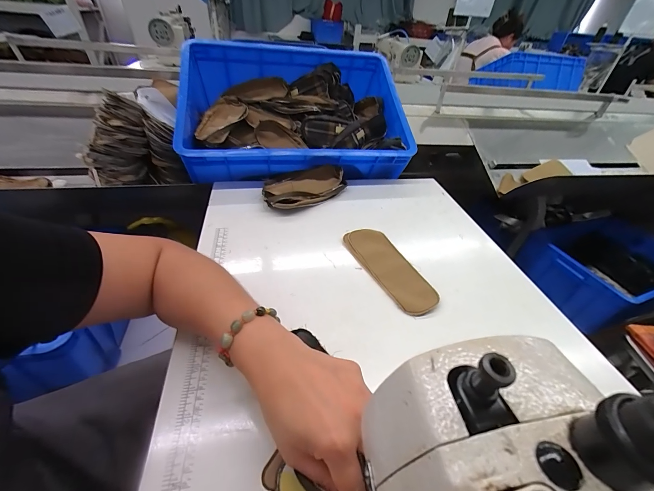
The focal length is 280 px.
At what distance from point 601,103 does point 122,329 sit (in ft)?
5.899

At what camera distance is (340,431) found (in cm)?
20.4

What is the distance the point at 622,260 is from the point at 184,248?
59.36 inches

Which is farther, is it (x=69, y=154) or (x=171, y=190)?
(x=69, y=154)

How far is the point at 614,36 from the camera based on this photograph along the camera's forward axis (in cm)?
174.6

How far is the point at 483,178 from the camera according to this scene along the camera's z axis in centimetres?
170.3

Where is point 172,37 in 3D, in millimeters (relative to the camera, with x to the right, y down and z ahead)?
(-760, -1027, 1370)

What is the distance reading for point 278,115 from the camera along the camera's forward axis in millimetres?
715

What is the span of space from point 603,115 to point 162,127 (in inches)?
62.24

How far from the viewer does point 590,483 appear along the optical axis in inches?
2.98

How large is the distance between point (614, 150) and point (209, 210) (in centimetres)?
152.4

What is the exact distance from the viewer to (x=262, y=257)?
44.6 cm

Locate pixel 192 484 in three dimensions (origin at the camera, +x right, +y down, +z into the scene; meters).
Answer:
(-0.115, 0.205, 0.238)

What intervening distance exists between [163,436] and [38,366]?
403 mm

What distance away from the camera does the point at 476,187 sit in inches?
69.13

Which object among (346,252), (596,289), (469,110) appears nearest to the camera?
(346,252)

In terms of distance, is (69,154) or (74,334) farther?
(69,154)

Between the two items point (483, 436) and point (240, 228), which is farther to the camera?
point (240, 228)

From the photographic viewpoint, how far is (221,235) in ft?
1.585

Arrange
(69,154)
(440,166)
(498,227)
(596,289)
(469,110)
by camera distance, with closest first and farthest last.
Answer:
(69,154), (596,289), (469,110), (498,227), (440,166)

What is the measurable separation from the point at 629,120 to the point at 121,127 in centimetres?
175.1

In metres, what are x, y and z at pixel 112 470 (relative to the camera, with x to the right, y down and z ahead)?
(-0.257, 0.270, 0.333)

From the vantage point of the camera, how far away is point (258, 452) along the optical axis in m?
0.259
